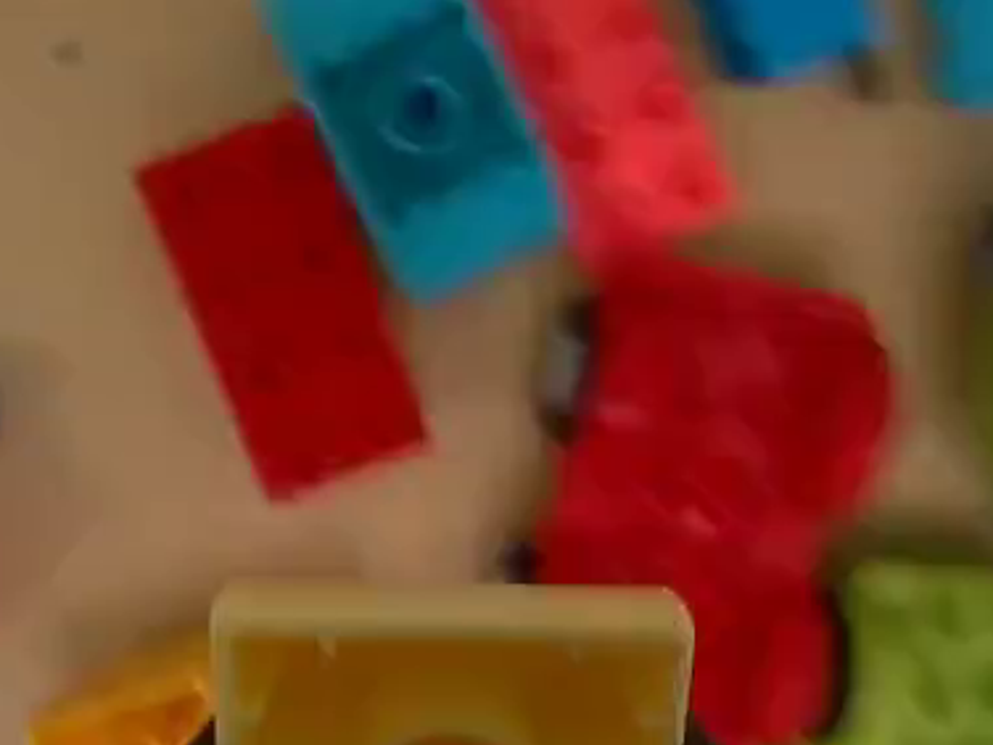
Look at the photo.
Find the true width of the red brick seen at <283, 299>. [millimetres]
Roughly 33 millimetres
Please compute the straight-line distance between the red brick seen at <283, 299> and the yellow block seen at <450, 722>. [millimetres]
Roughly 121 millimetres
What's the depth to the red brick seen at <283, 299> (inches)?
Roughly 7.2 inches
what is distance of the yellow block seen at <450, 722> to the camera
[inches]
Roughly 2.8 inches
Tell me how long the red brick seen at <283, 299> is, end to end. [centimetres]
Roughly 6.4 centimetres
